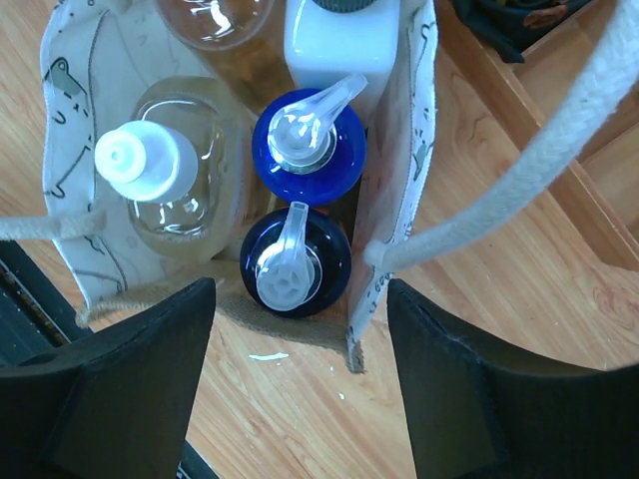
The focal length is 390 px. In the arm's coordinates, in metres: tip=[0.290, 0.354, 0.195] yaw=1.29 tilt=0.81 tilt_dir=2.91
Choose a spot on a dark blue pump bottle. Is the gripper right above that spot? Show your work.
Dark blue pump bottle: at (295, 261)
Going straight down, the gripper lands at: (299, 287)
Offset right in the image ~ -0.002 m
Offset up in the image ~ 0.010 m
Image right, in the arm's axes = (cos(yaw), sin(yaw)) = (cos(1.29), sin(1.29)) = (0.277, 0.961)
Image up, in the arm's axes = (-sin(yaw), cos(yaw)) = (-0.961, 0.277)
Move = offset right * image right + offset up * image up = -0.002 * (0.277, 0.961) + 0.010 * (-0.961, 0.277) = (-0.010, 0.001) m
New position = tip + move = (0.290, 0.354) + (-0.010, 0.001) = (0.280, 0.355) m
Length of the move = sqrt((-0.010)**2 + 0.001**2) = 0.010 m
Lined up (within 0.02 m)? 0.010 < 0.02, so yes
